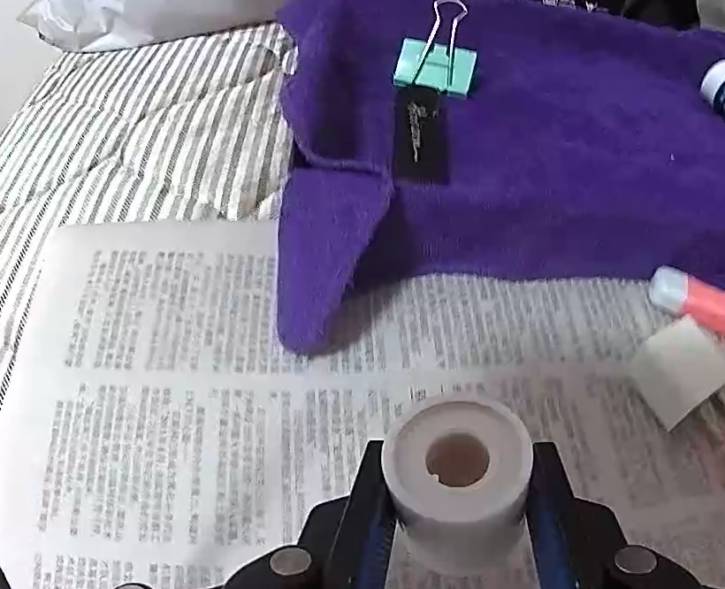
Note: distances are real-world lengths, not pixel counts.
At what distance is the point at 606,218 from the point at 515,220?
0.112 feet

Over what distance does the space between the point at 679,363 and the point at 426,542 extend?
111 mm

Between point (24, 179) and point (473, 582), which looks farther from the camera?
point (24, 179)

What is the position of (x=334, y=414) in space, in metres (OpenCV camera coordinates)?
(-0.009, 0.038, 0.169)

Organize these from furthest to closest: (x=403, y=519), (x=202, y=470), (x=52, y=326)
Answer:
(x=52, y=326) > (x=202, y=470) > (x=403, y=519)

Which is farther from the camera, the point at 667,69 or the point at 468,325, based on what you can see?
the point at 667,69

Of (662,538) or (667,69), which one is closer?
(662,538)

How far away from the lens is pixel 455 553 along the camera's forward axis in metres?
0.10

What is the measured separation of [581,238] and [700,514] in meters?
0.11

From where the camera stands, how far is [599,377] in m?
0.18

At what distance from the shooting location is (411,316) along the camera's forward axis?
7.64 inches

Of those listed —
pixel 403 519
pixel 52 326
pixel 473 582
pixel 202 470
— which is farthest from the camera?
pixel 52 326

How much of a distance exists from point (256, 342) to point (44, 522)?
0.10 meters

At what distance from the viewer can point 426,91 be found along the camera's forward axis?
26.1 centimetres

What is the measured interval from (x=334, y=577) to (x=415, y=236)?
0.13m

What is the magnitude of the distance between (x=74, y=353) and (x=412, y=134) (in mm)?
167

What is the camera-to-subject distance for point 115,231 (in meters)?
0.21

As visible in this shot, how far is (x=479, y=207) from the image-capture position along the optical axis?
0.18m

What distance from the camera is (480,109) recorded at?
0.894ft

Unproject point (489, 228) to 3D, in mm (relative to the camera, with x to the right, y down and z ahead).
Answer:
(44, -23, 186)

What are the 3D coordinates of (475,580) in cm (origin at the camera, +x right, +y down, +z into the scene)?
(2.9, 8.0, 13.5)

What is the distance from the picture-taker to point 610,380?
178 mm

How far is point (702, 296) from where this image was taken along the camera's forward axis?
0.19 meters
